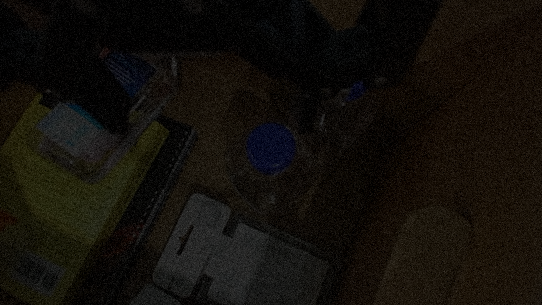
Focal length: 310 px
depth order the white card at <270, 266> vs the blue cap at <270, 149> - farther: the white card
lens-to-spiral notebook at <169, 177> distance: 355 mm
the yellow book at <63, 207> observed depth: 311 mm
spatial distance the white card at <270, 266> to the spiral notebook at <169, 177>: 150 mm
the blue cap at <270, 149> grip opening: 31 mm
